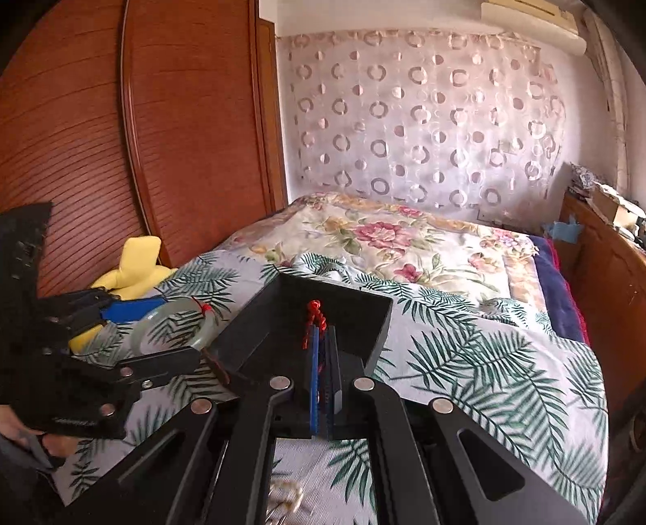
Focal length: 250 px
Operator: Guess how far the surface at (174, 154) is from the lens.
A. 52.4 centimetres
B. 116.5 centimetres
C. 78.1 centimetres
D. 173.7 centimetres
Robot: C
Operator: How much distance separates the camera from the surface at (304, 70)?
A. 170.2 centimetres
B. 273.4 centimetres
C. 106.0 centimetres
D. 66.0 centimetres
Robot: A
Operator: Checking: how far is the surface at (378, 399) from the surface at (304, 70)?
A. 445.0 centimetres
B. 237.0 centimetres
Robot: B
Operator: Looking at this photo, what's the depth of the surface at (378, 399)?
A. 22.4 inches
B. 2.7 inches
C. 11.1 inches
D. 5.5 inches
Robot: B
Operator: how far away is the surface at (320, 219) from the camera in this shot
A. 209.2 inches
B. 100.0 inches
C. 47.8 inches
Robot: C
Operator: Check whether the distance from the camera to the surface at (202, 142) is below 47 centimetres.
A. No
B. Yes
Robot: A
